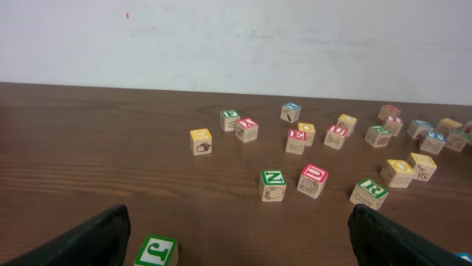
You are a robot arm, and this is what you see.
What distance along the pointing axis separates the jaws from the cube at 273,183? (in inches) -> Roughly 6.9 in ahead of the tips.
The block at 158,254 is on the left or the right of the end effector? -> Hmm, left.
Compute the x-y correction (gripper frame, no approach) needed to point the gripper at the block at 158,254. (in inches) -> Move 2.8 in left and 4.8 in down.
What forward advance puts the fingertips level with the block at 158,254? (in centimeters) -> Still 7.4 cm.
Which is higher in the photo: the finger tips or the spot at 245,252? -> The finger tips are higher in the photo.
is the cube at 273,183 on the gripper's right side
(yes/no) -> Yes.
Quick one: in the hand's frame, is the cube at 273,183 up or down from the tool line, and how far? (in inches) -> It's 4.7 in down.
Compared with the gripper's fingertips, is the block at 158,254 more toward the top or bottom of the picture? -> The block at 158,254 is nearer the bottom of the picture than the gripper's fingertips.
